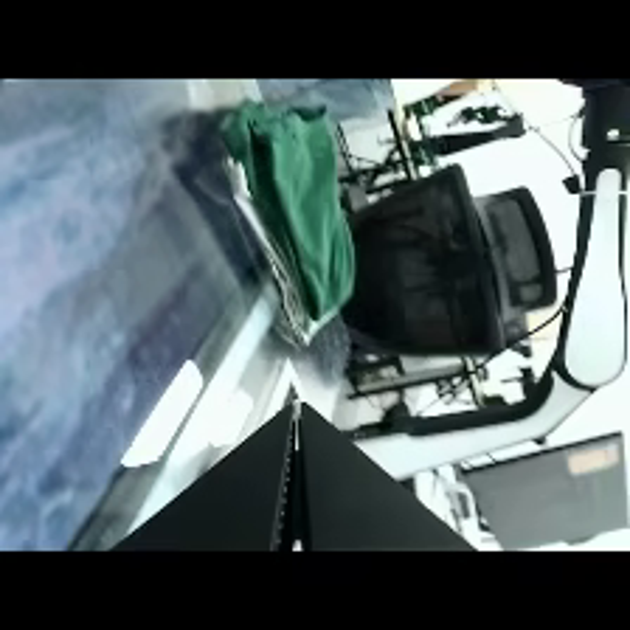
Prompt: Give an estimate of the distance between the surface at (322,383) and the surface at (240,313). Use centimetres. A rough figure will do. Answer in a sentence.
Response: The surface at (322,383) and the surface at (240,313) sit about 29 centimetres from each other.

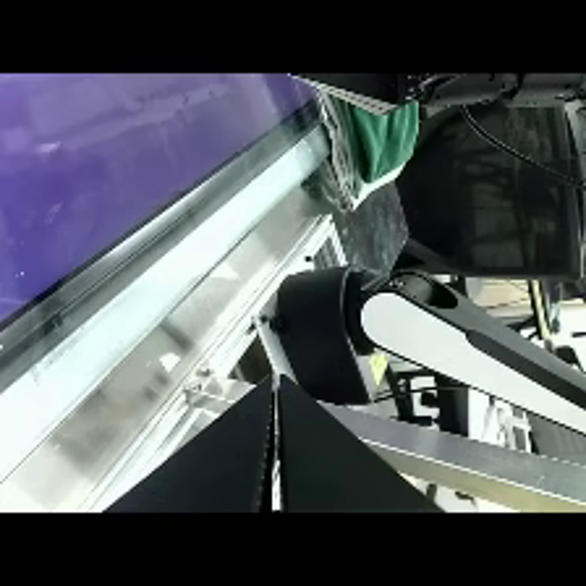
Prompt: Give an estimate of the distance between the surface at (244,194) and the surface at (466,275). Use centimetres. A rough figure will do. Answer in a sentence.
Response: The surface at (244,194) and the surface at (466,275) sit about 111 centimetres from each other.

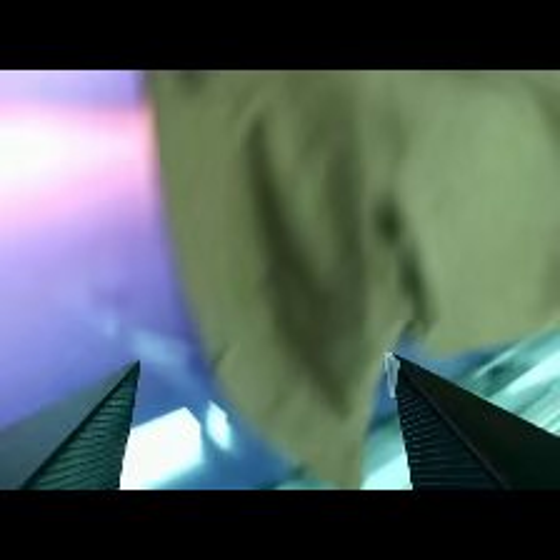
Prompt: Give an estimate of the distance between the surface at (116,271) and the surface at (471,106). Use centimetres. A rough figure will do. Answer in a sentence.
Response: The surface at (116,271) and the surface at (471,106) sit about 29 centimetres from each other.

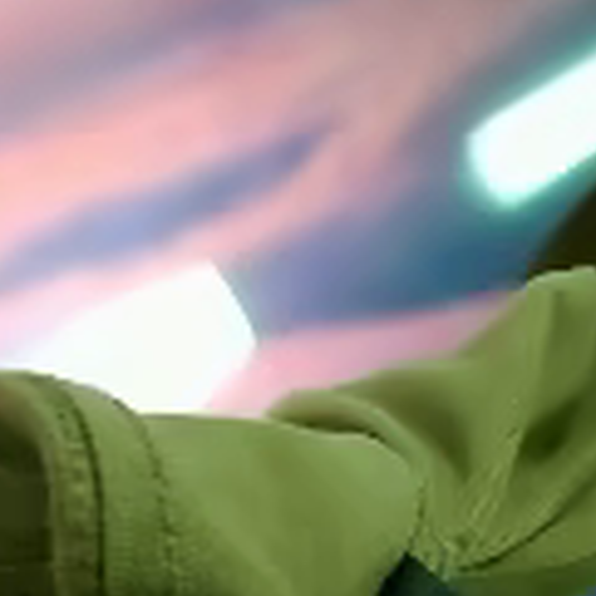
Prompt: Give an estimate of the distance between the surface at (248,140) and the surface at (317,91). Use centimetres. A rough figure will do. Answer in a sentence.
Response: The surface at (248,140) and the surface at (317,91) sit about 6 centimetres from each other.

